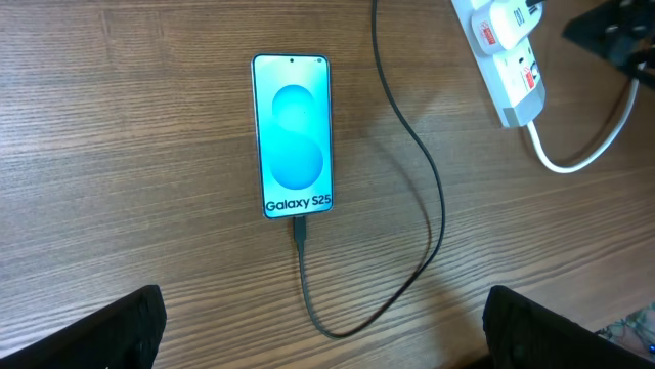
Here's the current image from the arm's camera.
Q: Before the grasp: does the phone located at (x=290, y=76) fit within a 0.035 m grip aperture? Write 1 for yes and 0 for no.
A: 0
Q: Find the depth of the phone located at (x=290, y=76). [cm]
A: 29.3 cm
